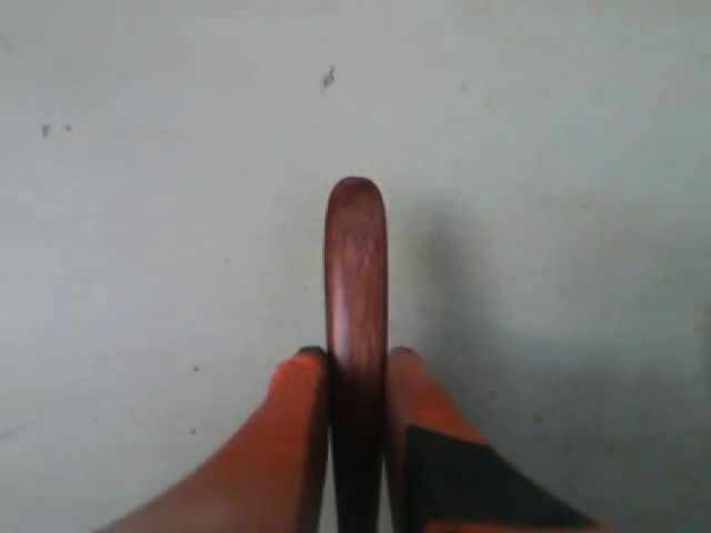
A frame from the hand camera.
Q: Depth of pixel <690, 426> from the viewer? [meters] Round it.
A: Around 0.17 meters.
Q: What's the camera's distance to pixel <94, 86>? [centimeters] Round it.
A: Approximately 16 centimeters.
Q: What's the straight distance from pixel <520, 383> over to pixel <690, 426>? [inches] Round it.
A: Best guess: 2 inches.
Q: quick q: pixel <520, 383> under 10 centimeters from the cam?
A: no
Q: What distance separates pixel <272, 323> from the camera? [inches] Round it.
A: Roughly 6 inches from the viewpoint.
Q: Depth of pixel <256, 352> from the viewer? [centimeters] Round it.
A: Its depth is about 16 centimeters.
